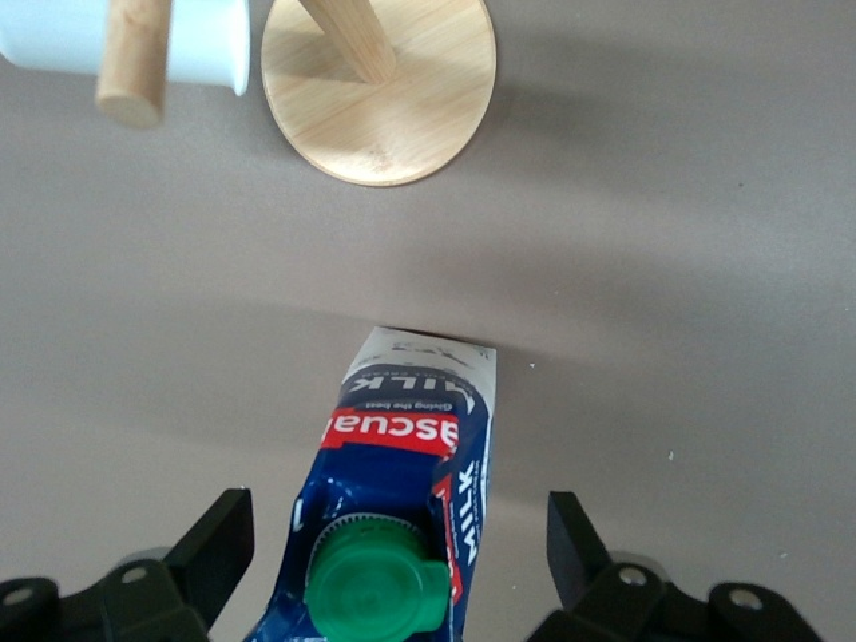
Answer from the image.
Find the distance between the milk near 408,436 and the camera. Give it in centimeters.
about 14.7 cm
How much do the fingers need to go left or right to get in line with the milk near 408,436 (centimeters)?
0.4 cm to the right
